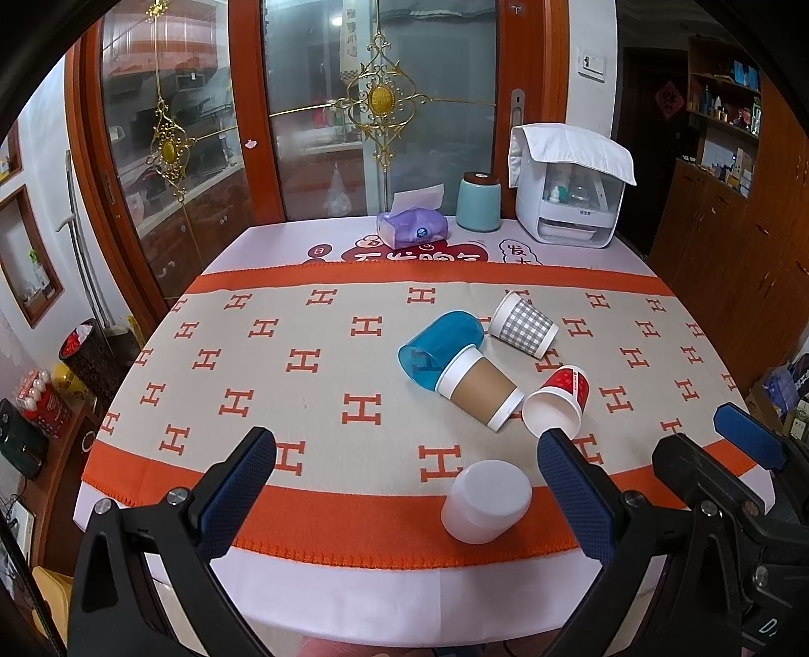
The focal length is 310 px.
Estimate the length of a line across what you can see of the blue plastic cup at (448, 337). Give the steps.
Actual span ≈ 11.5 cm
Opposite edges: (410, 377), (472, 314)
Apparent span = √((472 − 410)² + (377 − 314)²) = 88 px
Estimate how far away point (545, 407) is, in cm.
31.4
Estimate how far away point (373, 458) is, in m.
0.321
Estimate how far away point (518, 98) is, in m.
0.575
